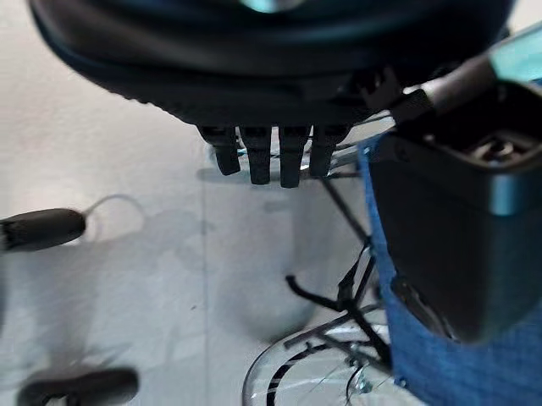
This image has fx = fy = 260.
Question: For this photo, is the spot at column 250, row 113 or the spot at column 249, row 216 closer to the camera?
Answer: The spot at column 250, row 113.

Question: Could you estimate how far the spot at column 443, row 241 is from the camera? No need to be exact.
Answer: Roughly 6 cm.

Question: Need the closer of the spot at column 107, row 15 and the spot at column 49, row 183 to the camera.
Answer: The spot at column 107, row 15.

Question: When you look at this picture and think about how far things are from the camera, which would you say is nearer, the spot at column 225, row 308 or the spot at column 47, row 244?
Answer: The spot at column 47, row 244.

